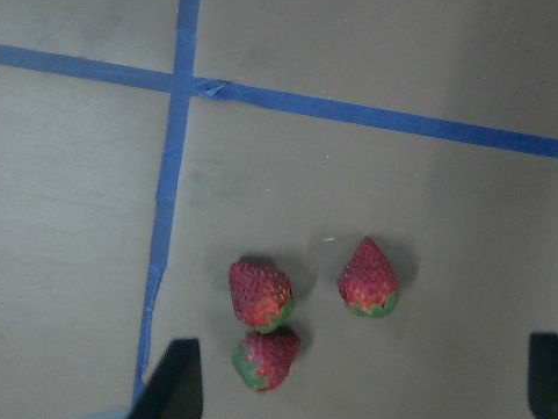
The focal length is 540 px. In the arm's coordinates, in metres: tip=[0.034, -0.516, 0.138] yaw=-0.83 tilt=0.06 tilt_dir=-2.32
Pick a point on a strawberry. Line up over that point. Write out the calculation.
Strawberry: pixel (367, 282)
Where the gripper would land: (344, 220)
Offset right in the picture ≈ 0.010 m
Offset up in the picture ≈ -0.025 m
Picture right, in the arm's axes = (cos(yaw), sin(yaw)) = (cos(-0.83), sin(-0.83)) = (0.675, -0.738)
Picture up, in the arm's axes = (-sin(yaw), cos(yaw)) = (0.738, 0.675)
Move = offset right · picture right + offset up · picture up = 0.010 · (0.675, -0.738) + (-0.025) · (0.738, 0.675) = (-0.012, -0.024) m
Goal = tip + move = (0.034, -0.516) + (-0.012, -0.024) = (0.022, -0.540) m
Length of the move = √((-0.012)² + (-0.024)²) = 0.027 m
Lined up before moving (within 0.02 m)? 0.027 ≥ 0.02, so no
